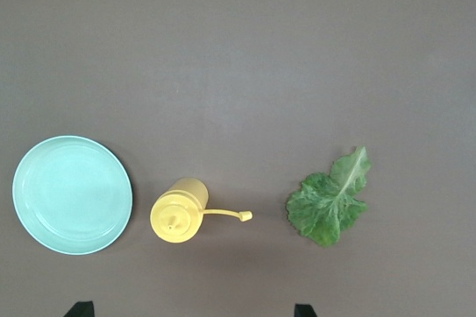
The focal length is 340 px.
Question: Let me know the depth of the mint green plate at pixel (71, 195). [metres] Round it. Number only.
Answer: 0.57

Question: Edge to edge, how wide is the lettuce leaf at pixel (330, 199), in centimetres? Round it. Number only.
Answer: 10

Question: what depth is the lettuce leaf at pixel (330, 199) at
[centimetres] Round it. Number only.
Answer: 55

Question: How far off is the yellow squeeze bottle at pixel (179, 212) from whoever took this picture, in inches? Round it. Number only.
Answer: 16

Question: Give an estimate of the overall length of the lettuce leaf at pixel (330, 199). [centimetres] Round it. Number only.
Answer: 16

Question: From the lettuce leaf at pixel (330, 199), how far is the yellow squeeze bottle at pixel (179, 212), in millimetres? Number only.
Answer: 272

